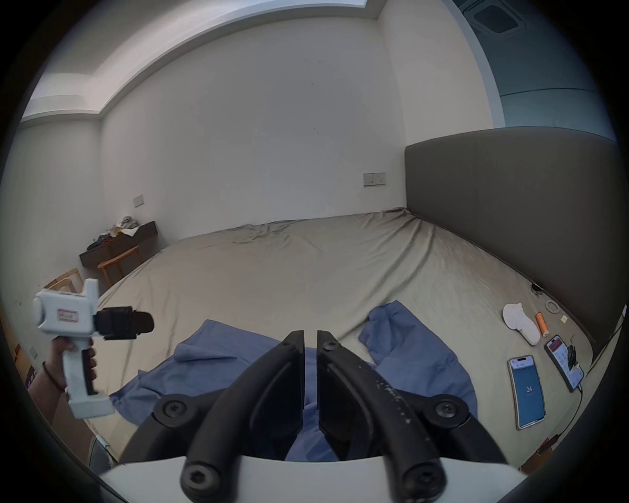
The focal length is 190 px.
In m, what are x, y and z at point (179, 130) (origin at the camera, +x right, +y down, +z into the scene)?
(-1.148, -1.027, 1.074)

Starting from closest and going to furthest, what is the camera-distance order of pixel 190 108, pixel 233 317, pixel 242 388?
pixel 242 388 → pixel 233 317 → pixel 190 108

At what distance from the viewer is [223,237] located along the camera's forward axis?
121.3cm

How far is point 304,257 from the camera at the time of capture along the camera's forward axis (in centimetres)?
75.0

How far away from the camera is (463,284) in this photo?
42.9 cm

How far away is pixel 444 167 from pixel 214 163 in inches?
60.92

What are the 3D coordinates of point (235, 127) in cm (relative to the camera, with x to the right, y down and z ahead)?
(-59.8, -93.6, 111.4)

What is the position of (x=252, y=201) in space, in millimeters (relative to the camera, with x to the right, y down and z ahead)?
(-472, -385, 1338)

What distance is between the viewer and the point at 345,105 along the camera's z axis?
105.8 centimetres

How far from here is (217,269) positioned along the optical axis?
75.0 cm

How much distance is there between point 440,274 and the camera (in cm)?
50.0

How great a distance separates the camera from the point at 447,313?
0.35m

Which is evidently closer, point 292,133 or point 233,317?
point 233,317

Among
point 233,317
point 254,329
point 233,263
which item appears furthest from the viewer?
point 233,263

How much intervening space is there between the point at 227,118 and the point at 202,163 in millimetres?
411

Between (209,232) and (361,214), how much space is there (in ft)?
4.14

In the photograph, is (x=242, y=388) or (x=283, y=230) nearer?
(x=242, y=388)

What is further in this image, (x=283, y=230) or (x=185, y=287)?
(x=283, y=230)

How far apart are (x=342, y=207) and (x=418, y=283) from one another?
97.0 cm

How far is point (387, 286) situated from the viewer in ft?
1.62

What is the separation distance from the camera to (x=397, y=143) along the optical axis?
3.771ft

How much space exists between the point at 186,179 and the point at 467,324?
1867mm

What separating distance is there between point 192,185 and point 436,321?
5.699ft
